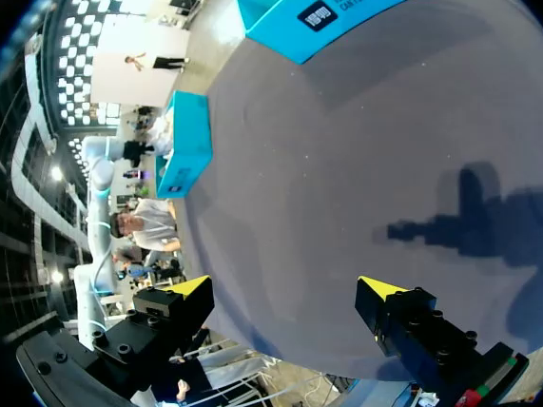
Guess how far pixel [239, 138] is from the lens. about 51 cm
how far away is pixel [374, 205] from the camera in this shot about 26 cm
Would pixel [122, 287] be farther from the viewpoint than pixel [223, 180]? yes
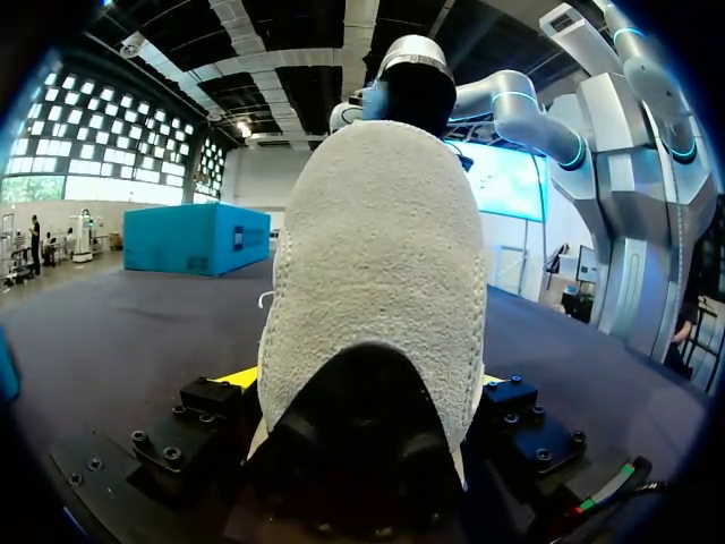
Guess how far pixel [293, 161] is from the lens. about 597 cm
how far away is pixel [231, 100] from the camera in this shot about 366 cm
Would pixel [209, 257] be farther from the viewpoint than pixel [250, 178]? no
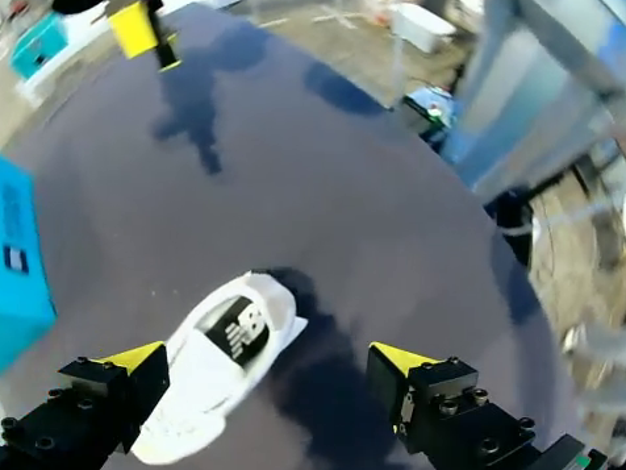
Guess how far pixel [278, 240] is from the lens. about 35 cm
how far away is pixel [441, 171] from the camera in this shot about 39 cm
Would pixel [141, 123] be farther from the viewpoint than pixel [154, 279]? yes
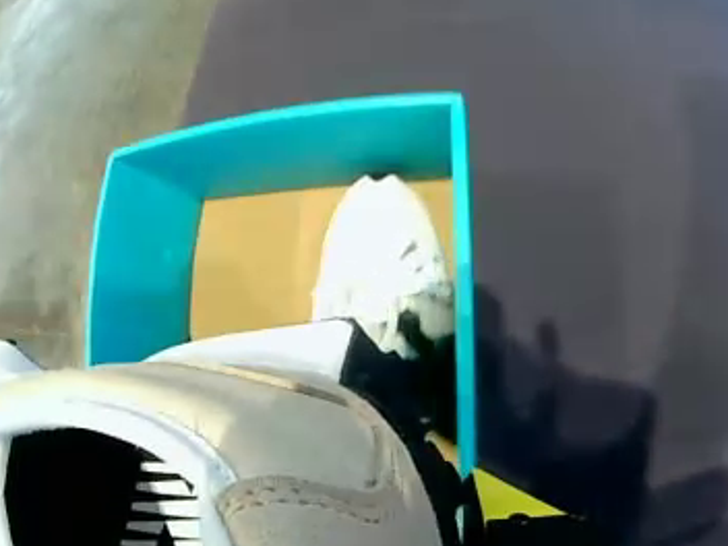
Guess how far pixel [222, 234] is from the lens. about 44 cm
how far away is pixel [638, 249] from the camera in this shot about 35 cm
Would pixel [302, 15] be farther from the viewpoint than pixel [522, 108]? yes
